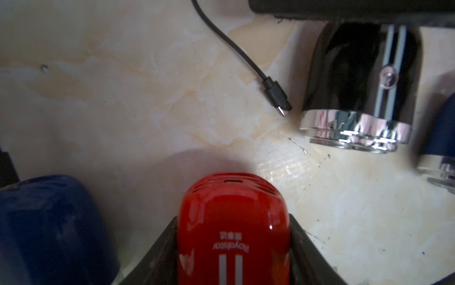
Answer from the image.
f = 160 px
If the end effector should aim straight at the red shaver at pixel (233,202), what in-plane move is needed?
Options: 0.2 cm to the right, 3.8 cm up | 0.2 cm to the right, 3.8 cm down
0.2 cm to the right, 3.8 cm up

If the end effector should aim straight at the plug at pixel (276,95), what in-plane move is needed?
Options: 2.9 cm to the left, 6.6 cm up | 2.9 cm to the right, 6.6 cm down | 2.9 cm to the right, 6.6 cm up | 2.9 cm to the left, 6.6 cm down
2.9 cm to the right, 6.6 cm up

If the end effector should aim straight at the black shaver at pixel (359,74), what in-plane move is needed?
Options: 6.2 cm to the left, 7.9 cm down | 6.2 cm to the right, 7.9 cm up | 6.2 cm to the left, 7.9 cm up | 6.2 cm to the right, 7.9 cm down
6.2 cm to the right, 7.9 cm up

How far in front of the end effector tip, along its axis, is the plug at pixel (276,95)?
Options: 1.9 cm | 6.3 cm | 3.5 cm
3.5 cm

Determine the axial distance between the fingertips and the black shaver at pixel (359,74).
1.8 cm

